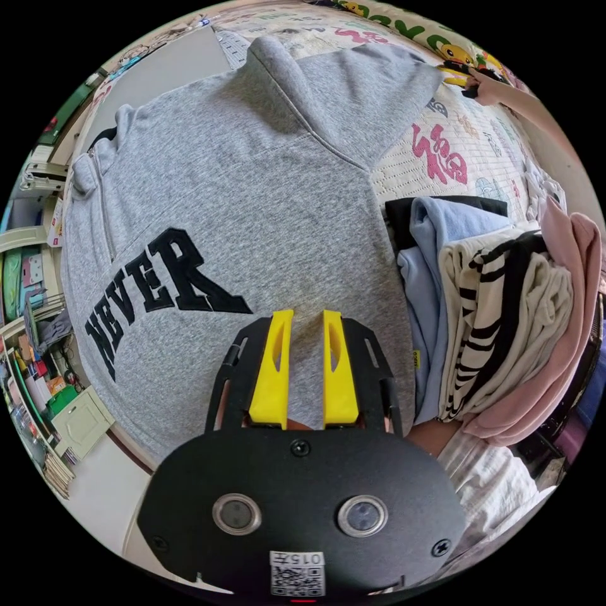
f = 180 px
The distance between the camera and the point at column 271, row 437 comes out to 4.9 cm.
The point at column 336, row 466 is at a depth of 4.1 cm.
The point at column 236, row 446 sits 4.5 cm from the camera.
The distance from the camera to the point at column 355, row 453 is 4.4 cm.
